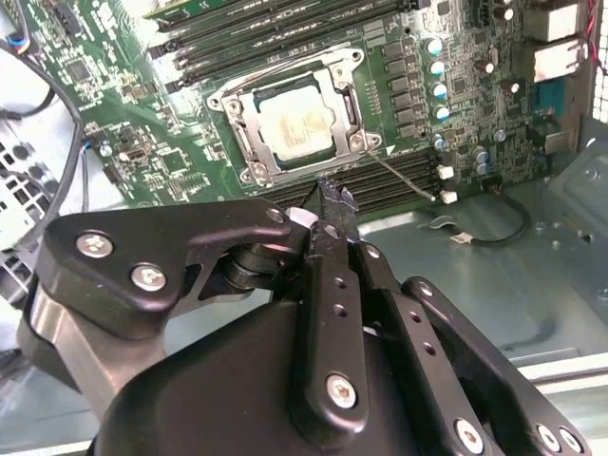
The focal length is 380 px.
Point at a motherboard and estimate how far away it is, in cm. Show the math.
Location: (212, 100)
Endpoints: (78, 107), (562, 107)
Span in the image = 562 - 78 = 484 px
Physical span ≈ 31.0 cm
Distance from the camera = focal length * physical span / span in the image = 380 * 31.0 / 484 = 24.3 cm
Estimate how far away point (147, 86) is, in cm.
24.0
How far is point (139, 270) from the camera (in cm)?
7.0
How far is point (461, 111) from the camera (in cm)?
24.5
